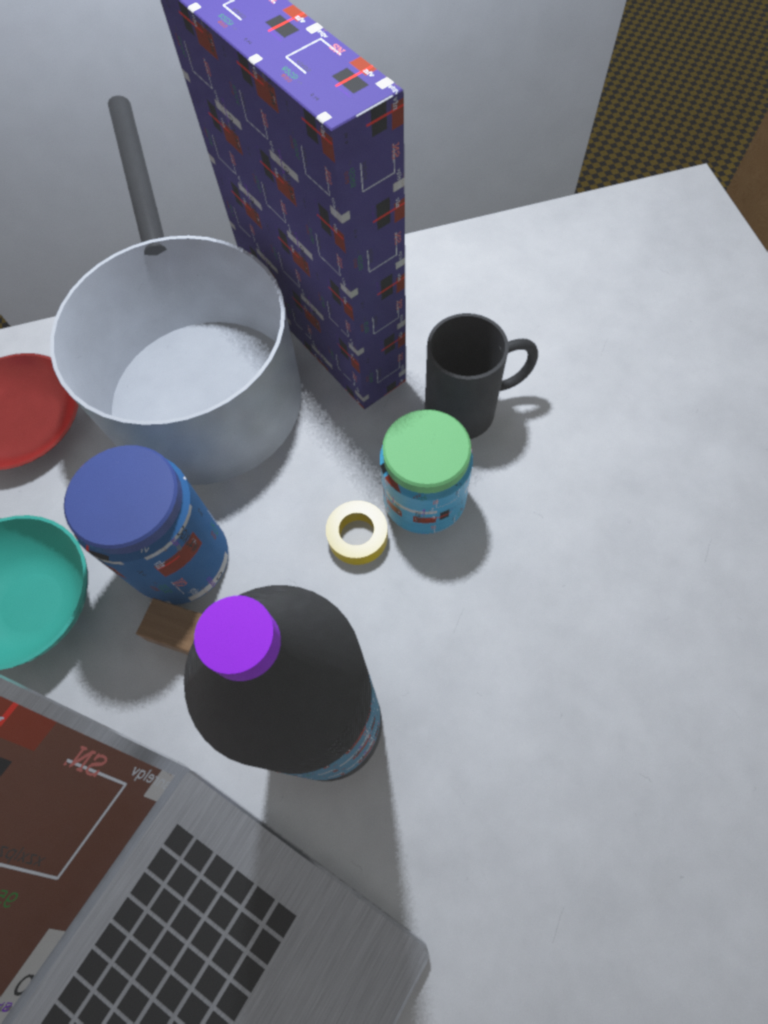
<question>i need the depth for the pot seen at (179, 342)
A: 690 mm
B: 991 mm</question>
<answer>A</answer>
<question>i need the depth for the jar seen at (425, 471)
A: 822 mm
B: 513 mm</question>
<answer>B</answer>
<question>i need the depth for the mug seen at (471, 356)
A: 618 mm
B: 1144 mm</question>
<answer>A</answer>
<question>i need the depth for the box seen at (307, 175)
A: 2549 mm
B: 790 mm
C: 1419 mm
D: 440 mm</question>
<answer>D</answer>
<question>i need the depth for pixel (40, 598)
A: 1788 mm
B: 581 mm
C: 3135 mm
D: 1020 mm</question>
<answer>B</answer>
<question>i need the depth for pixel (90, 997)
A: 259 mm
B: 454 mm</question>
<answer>B</answer>
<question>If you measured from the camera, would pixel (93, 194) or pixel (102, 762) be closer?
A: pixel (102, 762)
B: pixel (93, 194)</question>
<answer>A</answer>
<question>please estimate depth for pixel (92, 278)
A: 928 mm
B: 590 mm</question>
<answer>B</answer>
